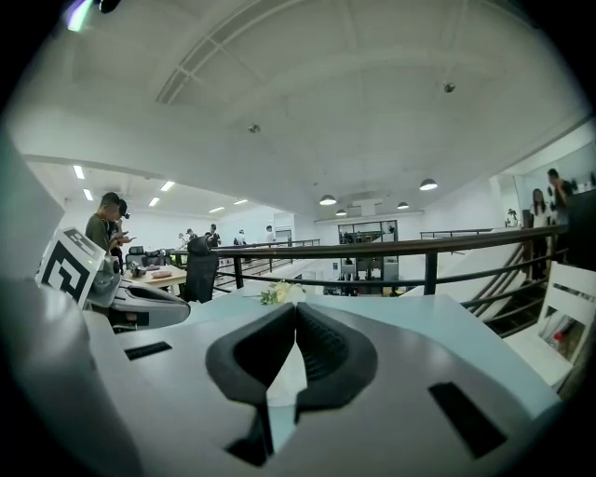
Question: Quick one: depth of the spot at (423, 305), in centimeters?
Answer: 44.3 cm

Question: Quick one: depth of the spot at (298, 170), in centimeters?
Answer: 407.3 cm

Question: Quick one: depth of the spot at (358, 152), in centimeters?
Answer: 336.0 cm

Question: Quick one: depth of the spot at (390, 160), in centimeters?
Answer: 349.0 cm

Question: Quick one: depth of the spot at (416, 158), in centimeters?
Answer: 314.8 cm

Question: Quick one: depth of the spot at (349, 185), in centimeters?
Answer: 508.1 cm

